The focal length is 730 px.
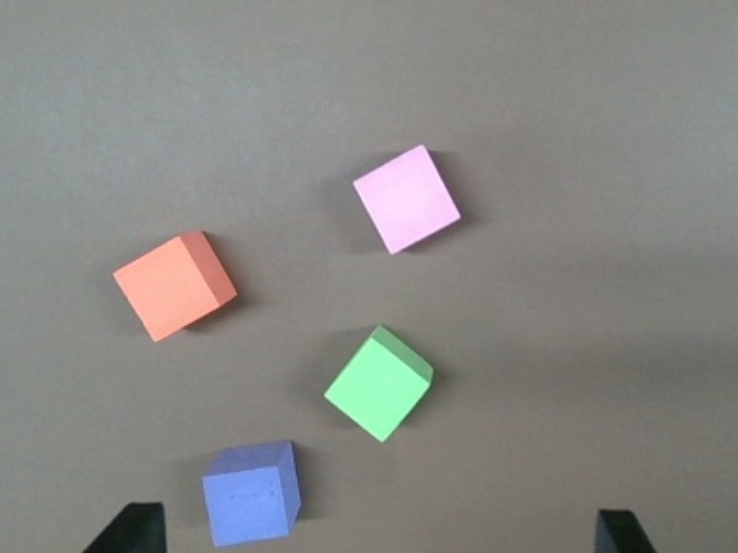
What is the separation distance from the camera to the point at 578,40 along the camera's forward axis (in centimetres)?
58.1

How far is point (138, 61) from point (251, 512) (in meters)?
0.38

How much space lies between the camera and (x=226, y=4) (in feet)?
1.97

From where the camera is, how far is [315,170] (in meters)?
0.61

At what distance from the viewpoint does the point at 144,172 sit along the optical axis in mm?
623

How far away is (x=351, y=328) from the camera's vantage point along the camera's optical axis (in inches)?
24.66

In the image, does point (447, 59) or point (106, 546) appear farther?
point (447, 59)

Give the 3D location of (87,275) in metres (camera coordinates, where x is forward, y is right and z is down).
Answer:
(0.638, -0.237, -0.001)

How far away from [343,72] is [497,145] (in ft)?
0.46

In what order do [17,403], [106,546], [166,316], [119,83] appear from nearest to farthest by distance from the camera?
[106,546] < [166,316] < [119,83] < [17,403]

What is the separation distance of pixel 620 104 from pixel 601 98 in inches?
0.64

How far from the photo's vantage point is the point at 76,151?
0.62 m

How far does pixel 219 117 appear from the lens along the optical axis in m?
0.61

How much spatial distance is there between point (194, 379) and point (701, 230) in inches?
17.71

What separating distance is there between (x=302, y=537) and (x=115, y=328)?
0.802ft

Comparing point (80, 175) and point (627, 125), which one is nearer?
point (627, 125)

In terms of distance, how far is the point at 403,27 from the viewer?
59.1cm

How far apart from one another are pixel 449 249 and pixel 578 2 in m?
0.23

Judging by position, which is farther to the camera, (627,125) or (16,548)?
(16,548)

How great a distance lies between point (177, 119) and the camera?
61.5cm

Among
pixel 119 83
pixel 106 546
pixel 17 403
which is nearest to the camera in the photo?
pixel 106 546

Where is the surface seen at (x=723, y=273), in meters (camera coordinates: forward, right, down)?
(0.596, 0.301, -0.002)

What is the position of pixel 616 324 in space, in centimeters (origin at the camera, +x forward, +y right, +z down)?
(60.8, 21.1, 4.1)
